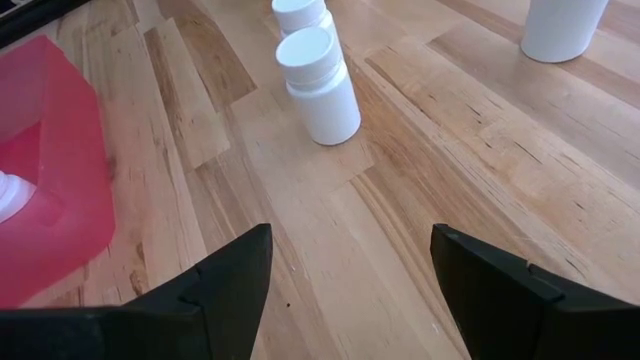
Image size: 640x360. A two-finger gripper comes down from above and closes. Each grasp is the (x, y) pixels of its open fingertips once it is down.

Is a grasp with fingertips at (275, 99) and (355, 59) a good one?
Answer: Yes

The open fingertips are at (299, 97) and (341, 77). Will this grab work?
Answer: No

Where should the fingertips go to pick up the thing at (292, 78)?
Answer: [[277, 104], [364, 70]]

